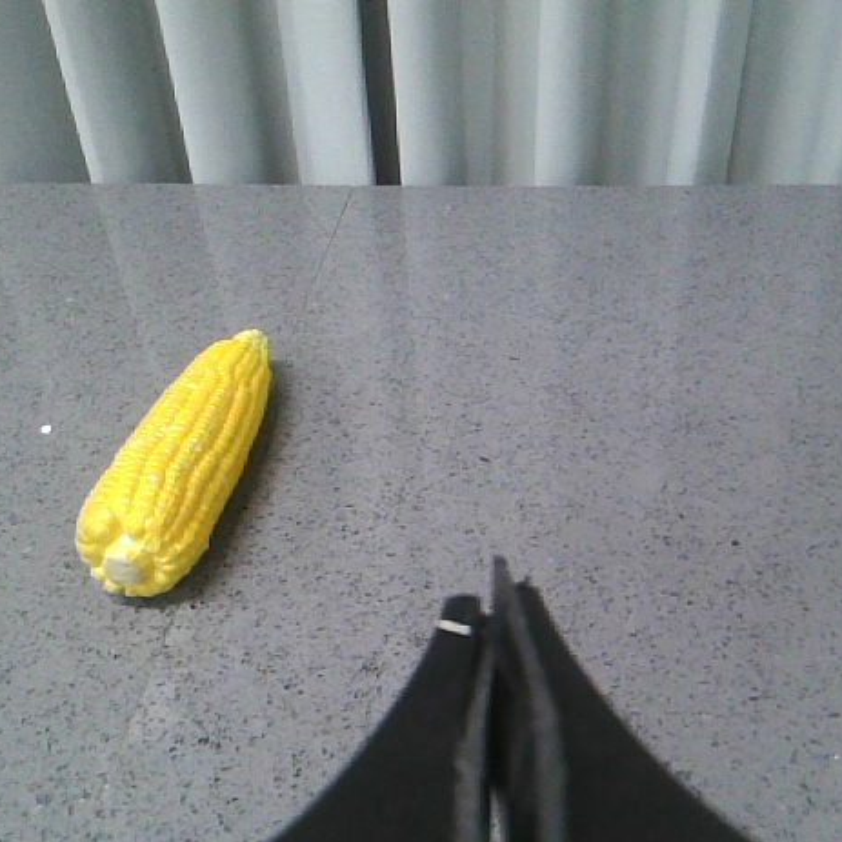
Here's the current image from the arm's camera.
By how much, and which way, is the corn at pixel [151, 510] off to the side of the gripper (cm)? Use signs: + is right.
-13.3
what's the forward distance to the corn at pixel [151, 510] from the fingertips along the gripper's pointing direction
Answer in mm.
217
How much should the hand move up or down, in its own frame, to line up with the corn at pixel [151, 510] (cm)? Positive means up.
-8.7
